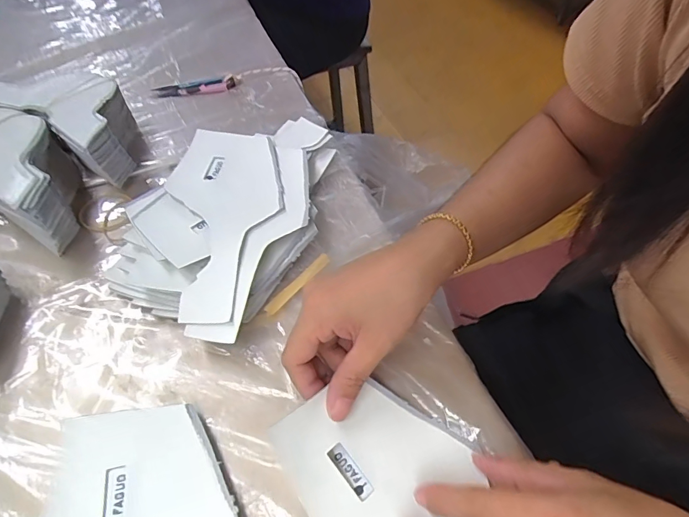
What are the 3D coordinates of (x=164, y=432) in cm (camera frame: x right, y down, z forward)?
(-11.5, 11.1, 27.5)

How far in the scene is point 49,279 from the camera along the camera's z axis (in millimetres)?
357

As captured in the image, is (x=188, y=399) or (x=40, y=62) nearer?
(x=188, y=399)

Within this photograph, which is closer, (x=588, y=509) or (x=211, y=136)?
(x=588, y=509)

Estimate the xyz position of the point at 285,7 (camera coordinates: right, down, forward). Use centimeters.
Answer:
(-12.0, -51.2, 87.9)

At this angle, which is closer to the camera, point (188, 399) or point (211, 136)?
point (188, 399)

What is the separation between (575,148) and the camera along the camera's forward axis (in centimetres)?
35.3

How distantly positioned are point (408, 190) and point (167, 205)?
0.288m

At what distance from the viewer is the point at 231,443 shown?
0.283 metres

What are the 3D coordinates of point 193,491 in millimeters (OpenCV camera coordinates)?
(-90, 139, 257)

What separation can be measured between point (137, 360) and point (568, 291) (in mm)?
376

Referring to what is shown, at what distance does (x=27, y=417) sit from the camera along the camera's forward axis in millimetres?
290

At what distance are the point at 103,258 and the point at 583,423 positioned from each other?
1.416 ft

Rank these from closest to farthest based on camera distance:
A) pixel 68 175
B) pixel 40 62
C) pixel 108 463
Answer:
pixel 108 463
pixel 68 175
pixel 40 62

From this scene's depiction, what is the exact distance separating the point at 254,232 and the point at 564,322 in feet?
0.966

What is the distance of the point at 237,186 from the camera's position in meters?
0.396

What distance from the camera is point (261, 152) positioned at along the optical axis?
0.423m

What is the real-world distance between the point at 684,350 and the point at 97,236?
465 mm

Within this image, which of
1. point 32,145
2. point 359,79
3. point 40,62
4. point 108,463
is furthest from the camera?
point 359,79

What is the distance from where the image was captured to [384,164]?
0.515 metres

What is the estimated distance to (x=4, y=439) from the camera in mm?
280

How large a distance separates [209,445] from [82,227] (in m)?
0.248

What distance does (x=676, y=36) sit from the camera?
21.6cm
